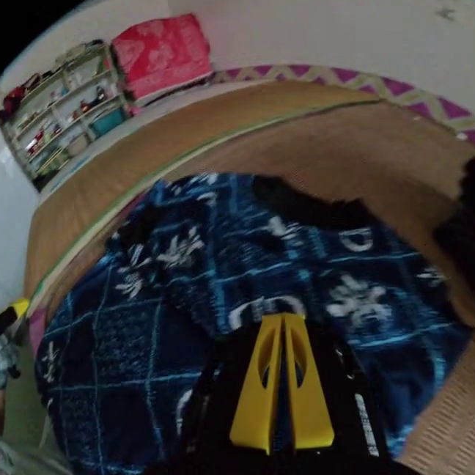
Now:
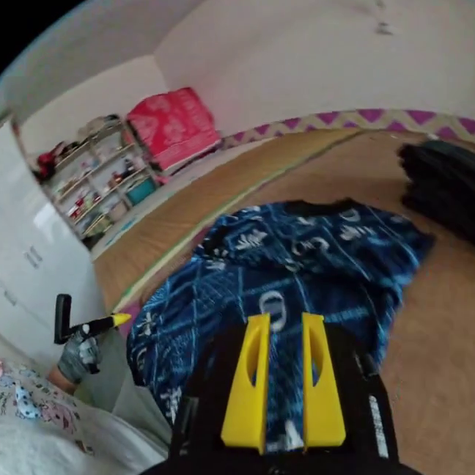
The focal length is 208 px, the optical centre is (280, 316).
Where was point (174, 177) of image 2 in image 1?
[148, 108]
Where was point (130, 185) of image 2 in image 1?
[97, 115]
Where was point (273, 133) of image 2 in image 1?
[275, 75]
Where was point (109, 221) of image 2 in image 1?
[67, 155]
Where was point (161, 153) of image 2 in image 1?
[139, 80]
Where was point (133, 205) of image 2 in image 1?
[95, 138]
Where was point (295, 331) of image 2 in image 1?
hidden
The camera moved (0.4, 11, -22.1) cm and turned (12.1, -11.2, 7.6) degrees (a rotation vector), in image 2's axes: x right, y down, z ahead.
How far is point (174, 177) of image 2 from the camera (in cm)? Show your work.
Same point in image 1: (148, 108)
Lens distortion: too large to triangulate
Depth ≈ 226.0 cm
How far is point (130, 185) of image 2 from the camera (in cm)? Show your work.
Same point in image 1: (97, 115)
Lens distortion: too large to triangulate
Depth ≈ 212.7 cm
